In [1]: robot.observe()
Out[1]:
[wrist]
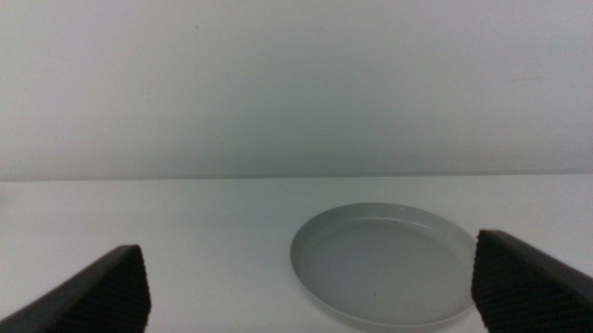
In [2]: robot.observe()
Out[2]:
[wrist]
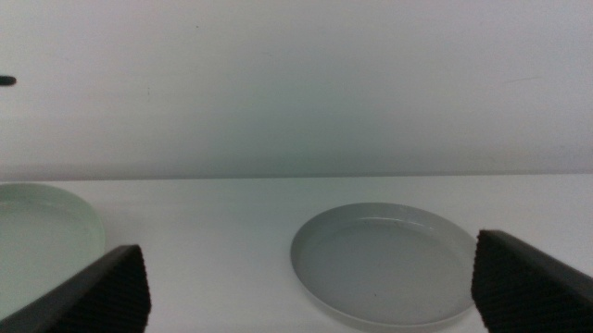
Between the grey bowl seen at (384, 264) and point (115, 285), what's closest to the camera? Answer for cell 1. point (115, 285)
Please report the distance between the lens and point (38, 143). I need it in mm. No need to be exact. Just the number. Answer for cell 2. 648
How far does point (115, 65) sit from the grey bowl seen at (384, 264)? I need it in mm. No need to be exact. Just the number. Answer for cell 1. 458
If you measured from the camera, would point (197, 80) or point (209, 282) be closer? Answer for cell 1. point (209, 282)
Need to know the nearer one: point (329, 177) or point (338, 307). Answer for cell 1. point (338, 307)
